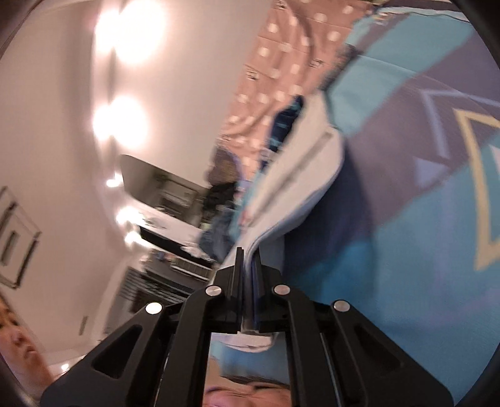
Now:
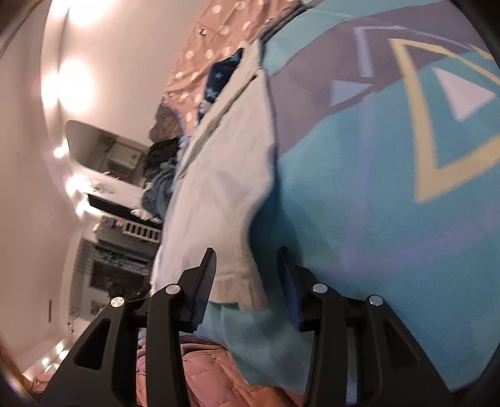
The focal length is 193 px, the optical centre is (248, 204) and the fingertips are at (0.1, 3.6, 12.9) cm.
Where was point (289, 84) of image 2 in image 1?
[372, 152]
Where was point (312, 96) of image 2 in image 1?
[397, 172]
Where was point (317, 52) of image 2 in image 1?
[393, 119]
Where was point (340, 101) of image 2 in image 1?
[423, 181]
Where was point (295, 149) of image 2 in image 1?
[389, 227]
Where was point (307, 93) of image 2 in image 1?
[392, 166]
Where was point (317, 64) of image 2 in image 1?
[396, 134]
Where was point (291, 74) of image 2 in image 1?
[372, 141]
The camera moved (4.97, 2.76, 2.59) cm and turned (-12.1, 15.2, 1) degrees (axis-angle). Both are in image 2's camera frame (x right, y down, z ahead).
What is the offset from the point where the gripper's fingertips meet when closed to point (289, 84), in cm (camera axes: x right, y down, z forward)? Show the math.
Match in image 1: (372, 152)
Lens distortion: too large to triangulate
Depth by eye ~ 18.7 cm
Right of the camera ~ 4.8 cm
Down from the camera ~ -13.8 cm
Offset = (right, down, depth) - fingertips = (4.8, -13.8, 18.7) - (0.1, 3.6, 12.9) = (4.7, -17.4, 5.8) cm
Between the fingers? no
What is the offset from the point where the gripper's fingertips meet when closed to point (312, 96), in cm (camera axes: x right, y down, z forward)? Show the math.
Match in image 1: (397, 172)
Lens distortion: too large to triangulate
Depth by eye ~ 14.6 cm
Right of the camera ~ 5.7 cm
Down from the camera ~ -9.6 cm
Offset = (right, down, depth) - fingertips = (5.7, -9.6, 14.6) - (0.1, 3.6, 12.9) = (5.6, -13.2, 1.7) cm
Between the fingers? no
